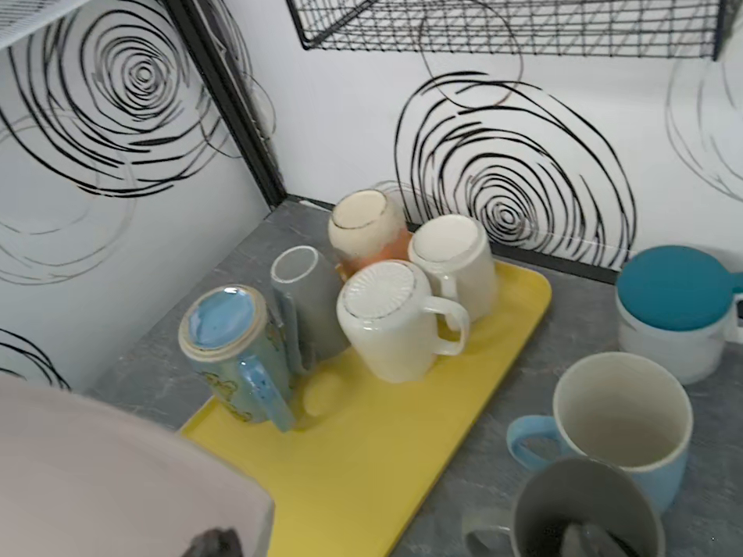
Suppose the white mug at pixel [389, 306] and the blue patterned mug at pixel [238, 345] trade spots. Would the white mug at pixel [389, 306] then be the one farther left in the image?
Yes.
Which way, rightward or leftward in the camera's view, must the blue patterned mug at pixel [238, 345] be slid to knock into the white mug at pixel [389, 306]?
Rightward.
